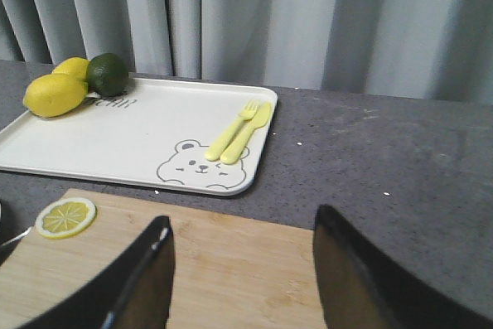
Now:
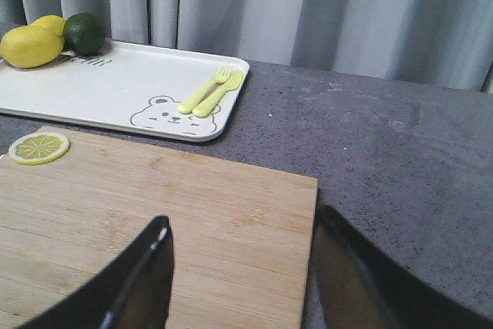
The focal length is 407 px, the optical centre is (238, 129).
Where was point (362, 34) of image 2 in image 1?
[396, 52]
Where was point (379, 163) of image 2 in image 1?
[425, 211]
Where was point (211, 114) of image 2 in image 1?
[240, 159]
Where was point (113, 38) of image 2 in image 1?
[137, 72]
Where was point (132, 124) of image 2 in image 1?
[158, 178]
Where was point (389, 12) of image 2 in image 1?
[425, 28]
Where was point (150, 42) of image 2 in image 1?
[174, 74]
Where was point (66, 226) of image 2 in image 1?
hidden
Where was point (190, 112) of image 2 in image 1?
[218, 158]
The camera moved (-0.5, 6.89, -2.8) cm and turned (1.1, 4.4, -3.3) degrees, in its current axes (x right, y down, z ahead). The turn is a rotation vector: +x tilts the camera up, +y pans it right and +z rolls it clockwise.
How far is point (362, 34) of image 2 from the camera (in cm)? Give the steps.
Same point in image 1: (396, 52)
Lens distortion: small
With the camera's turn undone = (396, 52) rotated by (-1.1, -4.4, 3.3) degrees = (364, 70)
Parallax in y = 70 - 34 = 36 px
Pixels from centre = 70 - 129 = -59 px
Depth = (focal length * move down - pixels from centre * move ahead) / parallax = (407 * 6.89 - (-59) * (-2.8)) / 36 = (2804.23 - 165.2) / 36 = 2639.03 / 36 = 73.3 cm
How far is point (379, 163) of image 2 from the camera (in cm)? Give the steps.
Same point in image 1: (425, 211)
Lens distortion: small
With the camera's turn undone = (425, 211) rotated by (-1.1, -4.4, 3.3) degrees = (384, 226)
Parallax in y = 226 - 163 = 63 px
Pixels from centre = 226 - 129 = 97 px
Depth = (focal length * move down - pixels from centre * move ahead) / parallax = (407 * 6.89 - 97 * (-2.8)) / 63 = (2804.23 - (-271.6)) / 63 = 3075.83 / 63 = 48.8 cm
